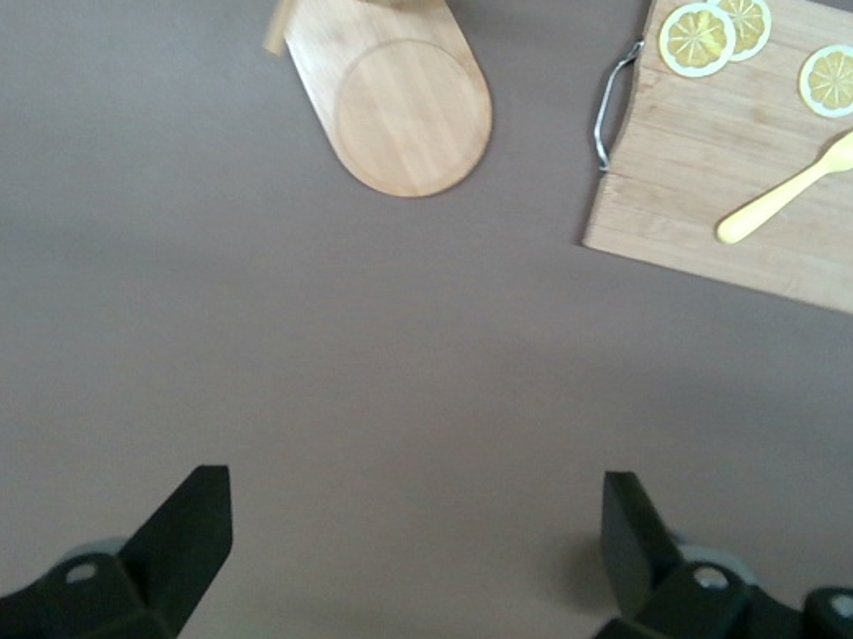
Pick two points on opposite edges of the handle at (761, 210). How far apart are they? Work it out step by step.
Physical size: about 10.4 cm
Edge pixels: (720, 238), (823, 169)
Apparent size = sqrt((823 - 720)^2 + (238 - 169)^2) = 124 px
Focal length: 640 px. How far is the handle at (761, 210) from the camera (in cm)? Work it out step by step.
Depth = focal length * physical size / apparent size = 640 * 10.4 / 124 = 53.7 cm
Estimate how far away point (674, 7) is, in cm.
51.1
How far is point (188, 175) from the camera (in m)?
0.540
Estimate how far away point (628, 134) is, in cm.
52.8
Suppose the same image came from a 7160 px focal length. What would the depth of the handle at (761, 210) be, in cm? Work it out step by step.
Depth = focal length * physical size / apparent size = 7160 * 10.4 / 124 = 600.5 cm
